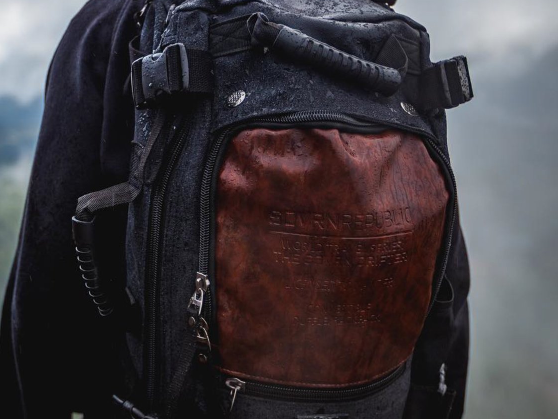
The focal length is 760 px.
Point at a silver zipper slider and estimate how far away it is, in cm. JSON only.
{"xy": [198, 298], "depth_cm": 67.9}
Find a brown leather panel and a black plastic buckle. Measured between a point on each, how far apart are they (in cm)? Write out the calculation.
Brown leather panel: at (323, 253), depth ≈ 65.0 cm
Black plastic buckle: at (163, 73), depth ≈ 65.3 cm
Gap across the image ≈ 20.7 cm
Depth gap = 65.3 - 65.0 = 0.3 cm
Distance = √(gap across the image² + depth gap²) = √(20.7² + 0.3²) = 20.7 cm
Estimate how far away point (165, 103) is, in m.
0.68
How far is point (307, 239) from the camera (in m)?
0.65
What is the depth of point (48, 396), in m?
0.82
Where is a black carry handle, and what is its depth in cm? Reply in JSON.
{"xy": [322, 55], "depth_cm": 64.1}
